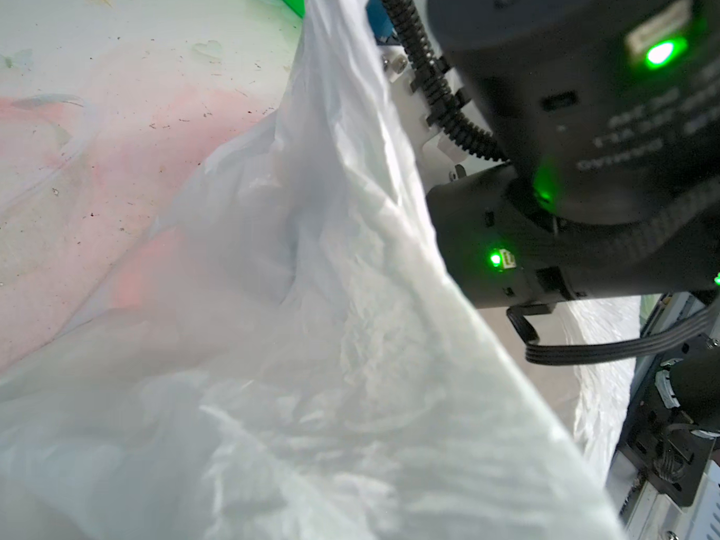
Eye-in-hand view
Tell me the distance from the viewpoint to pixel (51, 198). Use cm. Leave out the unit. 29.1
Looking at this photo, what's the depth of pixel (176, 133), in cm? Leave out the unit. 36.4
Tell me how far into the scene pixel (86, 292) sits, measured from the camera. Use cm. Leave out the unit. 25.9
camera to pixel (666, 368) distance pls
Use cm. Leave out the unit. 35.1
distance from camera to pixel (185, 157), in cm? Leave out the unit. 35.1
